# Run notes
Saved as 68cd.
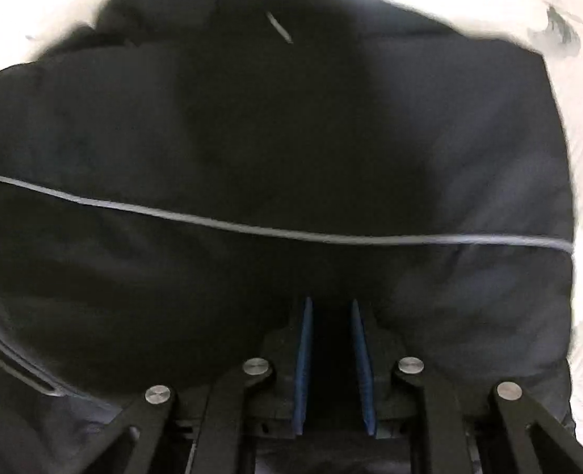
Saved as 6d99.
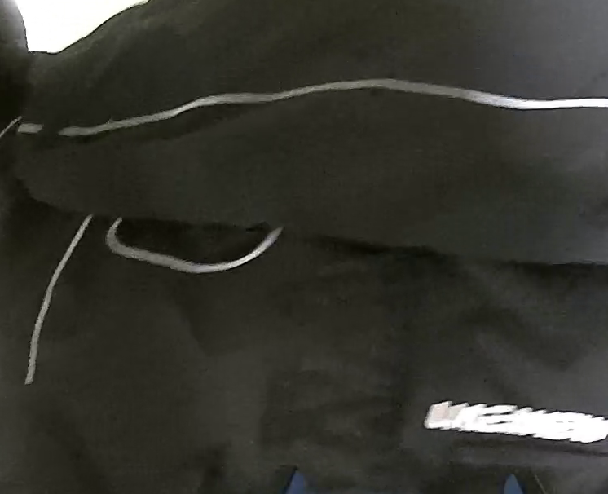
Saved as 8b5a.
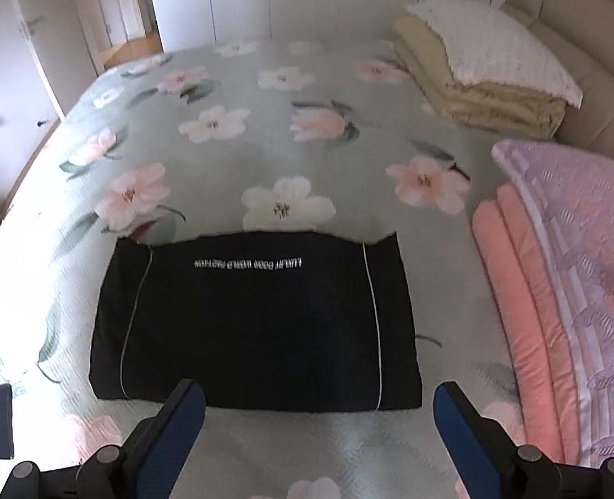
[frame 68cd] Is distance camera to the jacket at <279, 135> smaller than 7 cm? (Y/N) N
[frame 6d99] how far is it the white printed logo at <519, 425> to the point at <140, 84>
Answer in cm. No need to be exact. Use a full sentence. The estimated distance from the point at <140, 84> to the white printed logo at <519, 425> is 33 cm.
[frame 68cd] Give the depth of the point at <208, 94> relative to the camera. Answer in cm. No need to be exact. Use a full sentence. Along the camera's viewing axis, the point at <208, 94> is 17 cm out.
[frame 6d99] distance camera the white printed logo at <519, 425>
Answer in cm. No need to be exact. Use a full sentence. The camera is separated from the white printed logo at <519, 425> by 18 cm.
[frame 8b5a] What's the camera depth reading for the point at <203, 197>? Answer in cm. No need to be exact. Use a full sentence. The point at <203, 197> has a depth from the camera of 73 cm.
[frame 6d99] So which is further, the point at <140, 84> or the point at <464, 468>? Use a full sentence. Comparing how far the point at <140, 84> and the point at <464, 468> are from the camera, the farther is the point at <140, 84>.
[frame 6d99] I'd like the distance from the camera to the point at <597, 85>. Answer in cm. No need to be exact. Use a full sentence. Along the camera's viewing axis, the point at <597, 85> is 25 cm out.
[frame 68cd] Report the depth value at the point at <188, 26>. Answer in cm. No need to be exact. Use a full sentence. The camera sees the point at <188, 26> at a depth of 20 cm.
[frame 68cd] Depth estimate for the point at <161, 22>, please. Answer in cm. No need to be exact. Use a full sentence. From the lens, the point at <161, 22> is about 21 cm away.
